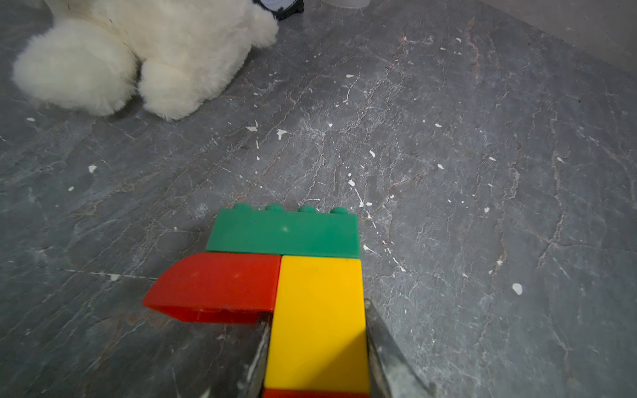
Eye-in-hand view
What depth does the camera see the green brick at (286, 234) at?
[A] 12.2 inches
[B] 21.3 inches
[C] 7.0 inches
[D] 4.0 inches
D
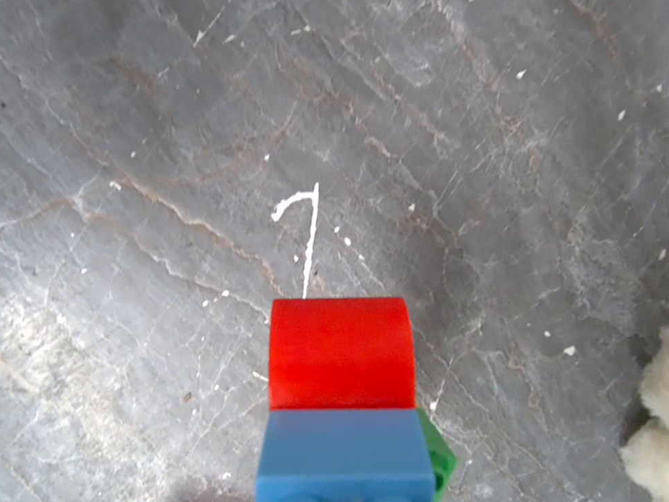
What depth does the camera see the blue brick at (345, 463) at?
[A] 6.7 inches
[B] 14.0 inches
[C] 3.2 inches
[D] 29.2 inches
C
